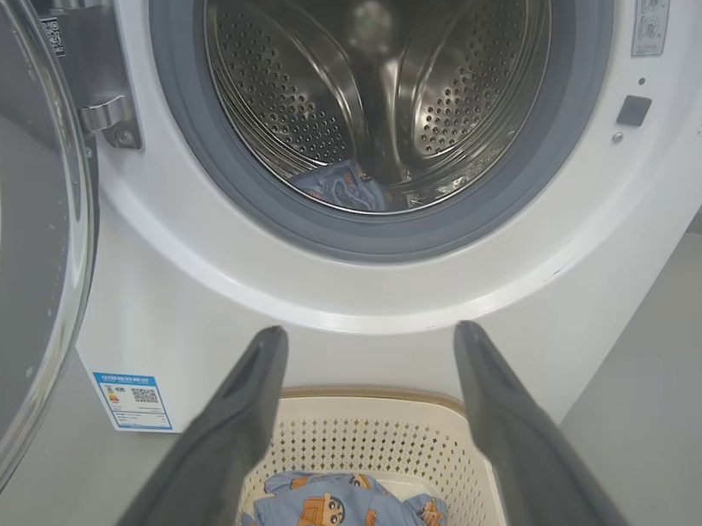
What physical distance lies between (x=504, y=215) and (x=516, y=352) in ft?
0.549

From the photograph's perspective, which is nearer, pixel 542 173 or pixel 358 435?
pixel 542 173

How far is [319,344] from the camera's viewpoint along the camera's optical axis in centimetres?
43.8

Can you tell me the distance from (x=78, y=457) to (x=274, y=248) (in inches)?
14.85

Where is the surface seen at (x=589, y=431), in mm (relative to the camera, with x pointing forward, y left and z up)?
(604, -351, -250)

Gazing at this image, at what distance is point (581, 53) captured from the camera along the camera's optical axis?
0.285 meters

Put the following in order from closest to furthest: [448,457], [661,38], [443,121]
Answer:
[661,38] → [443,121] → [448,457]

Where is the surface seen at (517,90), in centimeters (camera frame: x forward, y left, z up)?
(33.2, -13.3, 13.8)

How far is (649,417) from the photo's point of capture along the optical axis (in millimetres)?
632

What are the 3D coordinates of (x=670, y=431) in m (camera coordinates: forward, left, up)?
(0.613, -0.489, -0.259)

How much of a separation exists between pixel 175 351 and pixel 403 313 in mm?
236

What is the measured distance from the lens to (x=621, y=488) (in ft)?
1.726

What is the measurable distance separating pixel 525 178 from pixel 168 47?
0.282 m

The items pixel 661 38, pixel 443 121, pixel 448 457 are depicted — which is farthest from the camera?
pixel 448 457

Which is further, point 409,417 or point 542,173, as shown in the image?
point 409,417

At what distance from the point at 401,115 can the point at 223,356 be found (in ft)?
0.976

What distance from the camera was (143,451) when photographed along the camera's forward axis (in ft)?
1.753

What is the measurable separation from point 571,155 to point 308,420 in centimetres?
38.0

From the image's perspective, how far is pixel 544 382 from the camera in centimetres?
47.9

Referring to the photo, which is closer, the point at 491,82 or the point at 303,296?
the point at 491,82

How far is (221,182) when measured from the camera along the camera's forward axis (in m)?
0.349

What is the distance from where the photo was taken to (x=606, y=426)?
0.612 m

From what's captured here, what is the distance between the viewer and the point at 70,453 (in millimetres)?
522
